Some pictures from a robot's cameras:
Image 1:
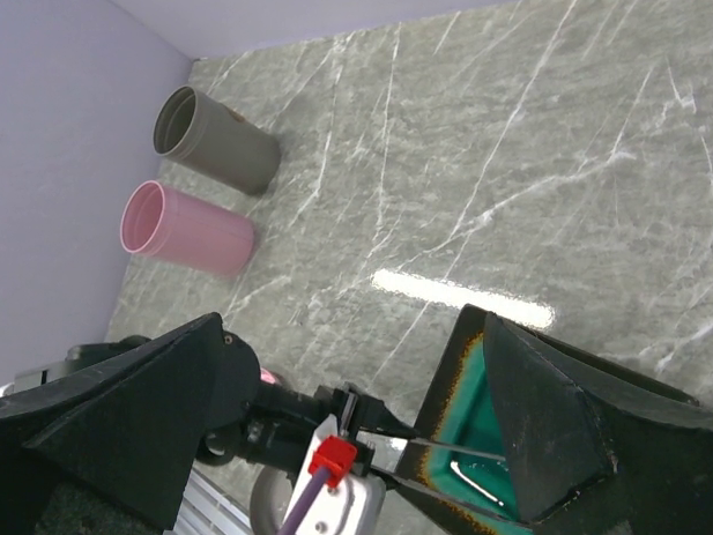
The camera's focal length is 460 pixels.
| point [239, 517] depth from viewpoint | 24 inches |
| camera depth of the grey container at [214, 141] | 25 inches |
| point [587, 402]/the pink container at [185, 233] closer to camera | point [587, 402] |
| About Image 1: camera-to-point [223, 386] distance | 10 inches |
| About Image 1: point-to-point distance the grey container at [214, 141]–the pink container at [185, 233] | 5 inches |
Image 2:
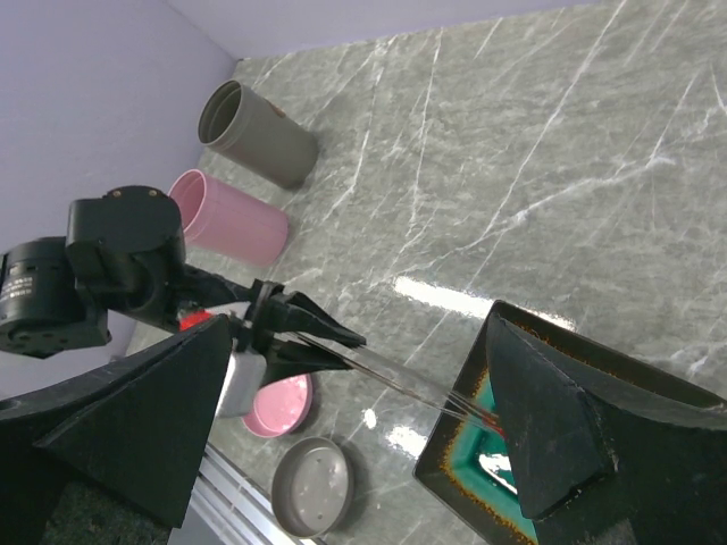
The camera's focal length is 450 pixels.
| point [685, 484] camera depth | 2 inches |
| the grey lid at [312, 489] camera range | 22 inches |
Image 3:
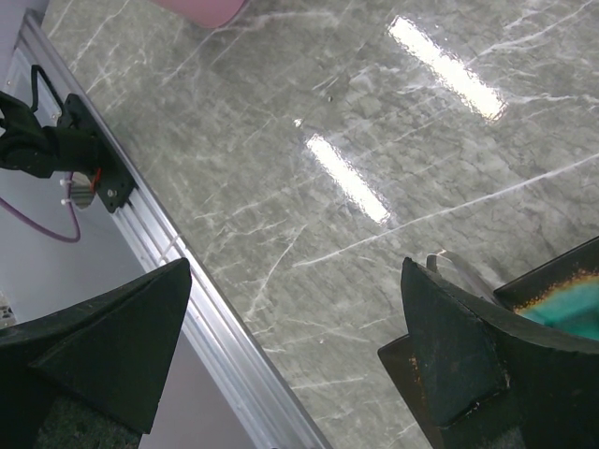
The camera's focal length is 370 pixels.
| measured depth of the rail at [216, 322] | 18 inches |
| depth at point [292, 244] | 15 inches |
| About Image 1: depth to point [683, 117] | 16 inches |
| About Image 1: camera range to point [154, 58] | 37 inches |
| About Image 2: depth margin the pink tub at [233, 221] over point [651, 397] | 22 inches |
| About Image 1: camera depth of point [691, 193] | 15 inches |
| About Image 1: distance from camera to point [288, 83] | 30 inches |
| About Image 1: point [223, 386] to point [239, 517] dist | 18 inches |
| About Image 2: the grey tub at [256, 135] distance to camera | 25 inches |
